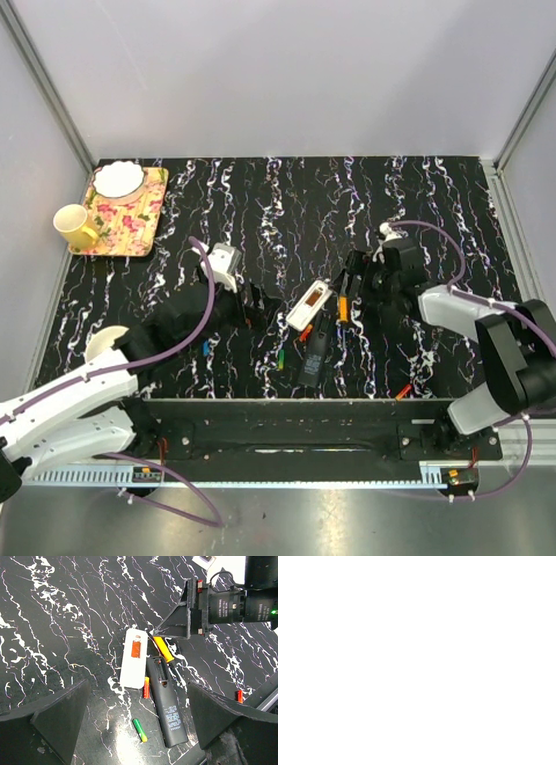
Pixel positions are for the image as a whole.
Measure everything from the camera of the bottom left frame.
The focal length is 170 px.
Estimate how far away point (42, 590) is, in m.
0.367
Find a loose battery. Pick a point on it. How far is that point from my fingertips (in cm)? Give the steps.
Where the fingertips would meet: pixel (137, 684), depth ≈ 14.9 cm
Loose battery: pixel (146, 687), depth ≈ 34.7 cm
Forward = object depth − fingertip depth = 34.7 − 14.9 = 19.8 cm
Right of the fingertips ≈ 1.6 cm
Down from the fingertips ≈ 3.3 cm
Distance = √(forward² + right² + down²) = √(19.8² + 1.6² + 3.3²) = 20.1 cm
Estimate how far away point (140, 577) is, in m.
0.471
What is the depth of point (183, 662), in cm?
40.8
